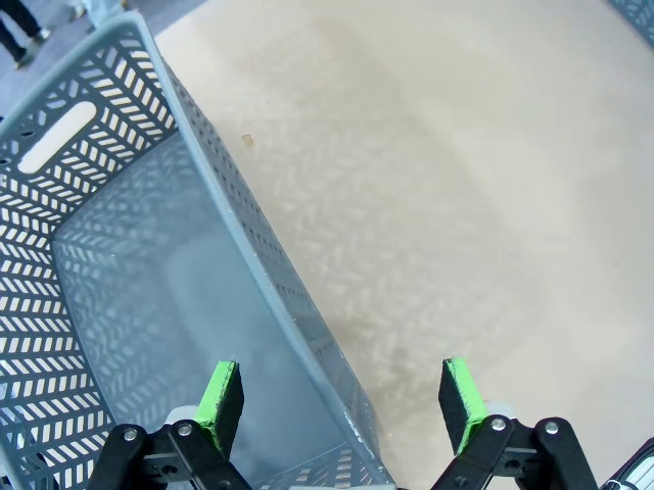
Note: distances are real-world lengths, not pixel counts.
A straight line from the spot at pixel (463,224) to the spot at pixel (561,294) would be 0.091 metres long.
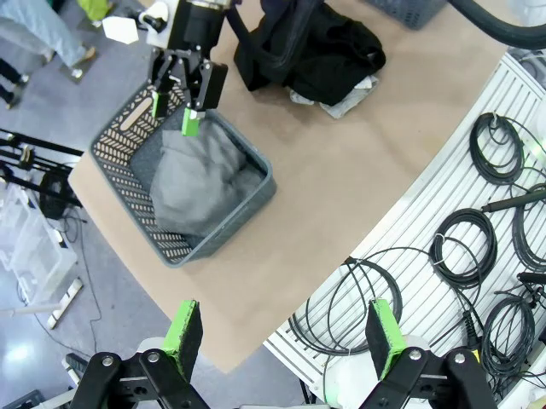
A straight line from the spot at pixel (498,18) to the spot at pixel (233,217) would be 0.802 metres long.
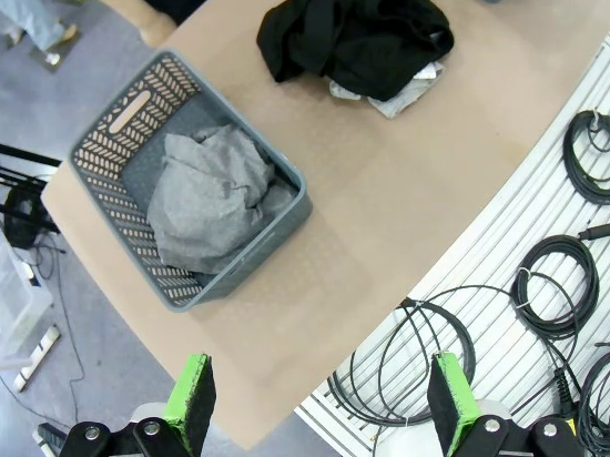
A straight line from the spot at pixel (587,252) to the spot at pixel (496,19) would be 0.434 metres long.
